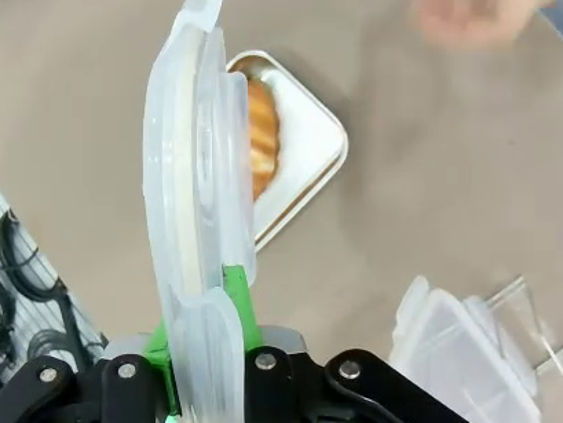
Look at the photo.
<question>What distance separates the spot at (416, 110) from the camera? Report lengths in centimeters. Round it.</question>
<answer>About 42 cm.</answer>
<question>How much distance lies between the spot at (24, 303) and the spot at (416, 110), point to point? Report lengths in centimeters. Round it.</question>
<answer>About 138 cm.</answer>
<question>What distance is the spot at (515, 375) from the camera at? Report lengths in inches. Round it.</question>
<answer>About 16 in.</answer>
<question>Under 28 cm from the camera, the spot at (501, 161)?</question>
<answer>No.</answer>
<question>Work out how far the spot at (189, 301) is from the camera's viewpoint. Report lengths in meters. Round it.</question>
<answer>About 0.11 m.</answer>
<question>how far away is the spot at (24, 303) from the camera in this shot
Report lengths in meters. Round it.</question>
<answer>About 1.39 m.</answer>
